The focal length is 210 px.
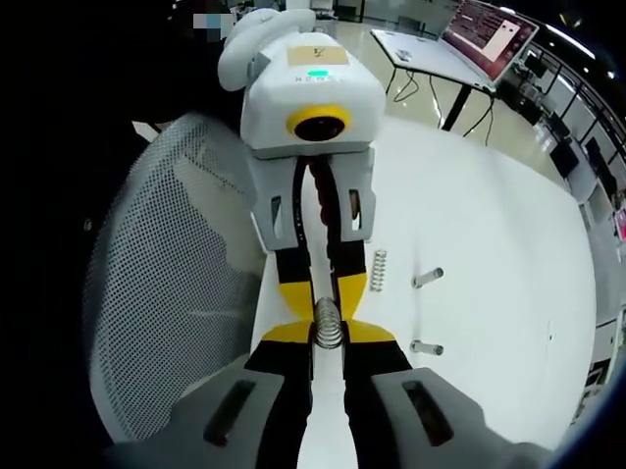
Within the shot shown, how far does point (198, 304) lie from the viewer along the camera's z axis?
0.196m

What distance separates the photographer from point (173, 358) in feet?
0.507

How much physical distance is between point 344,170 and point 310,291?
84mm

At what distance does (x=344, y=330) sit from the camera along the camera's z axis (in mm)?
101

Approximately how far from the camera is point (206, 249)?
0.209m

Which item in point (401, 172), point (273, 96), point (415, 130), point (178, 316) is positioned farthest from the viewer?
point (415, 130)

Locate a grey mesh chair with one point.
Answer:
(156,274)

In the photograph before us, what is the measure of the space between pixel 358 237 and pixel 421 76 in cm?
199.0

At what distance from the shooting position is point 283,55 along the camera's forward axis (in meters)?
0.063

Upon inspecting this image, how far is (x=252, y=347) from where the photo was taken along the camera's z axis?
0.219 m

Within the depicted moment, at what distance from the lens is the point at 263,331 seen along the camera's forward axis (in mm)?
227

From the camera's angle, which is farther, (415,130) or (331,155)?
(415,130)

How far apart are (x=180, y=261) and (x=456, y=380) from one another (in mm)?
375

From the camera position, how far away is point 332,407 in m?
0.182

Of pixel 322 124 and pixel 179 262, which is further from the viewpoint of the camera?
pixel 179 262

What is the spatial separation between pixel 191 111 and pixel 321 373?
1.039 ft

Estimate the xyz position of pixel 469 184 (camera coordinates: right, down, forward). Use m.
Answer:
(0.306, -0.097, 0.314)

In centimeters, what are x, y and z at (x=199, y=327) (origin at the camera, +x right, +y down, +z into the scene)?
(-13.1, 10.6, 19.5)
